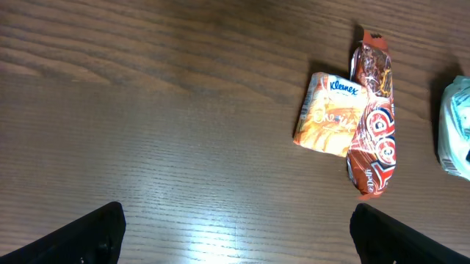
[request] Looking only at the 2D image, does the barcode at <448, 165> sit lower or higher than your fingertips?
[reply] Higher
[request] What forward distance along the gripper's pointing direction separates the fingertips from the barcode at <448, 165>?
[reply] 6.1 inches
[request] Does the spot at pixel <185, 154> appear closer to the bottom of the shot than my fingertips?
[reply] No
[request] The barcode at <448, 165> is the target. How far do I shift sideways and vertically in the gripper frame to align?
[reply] Right by 9.5 inches, then down by 3.2 inches
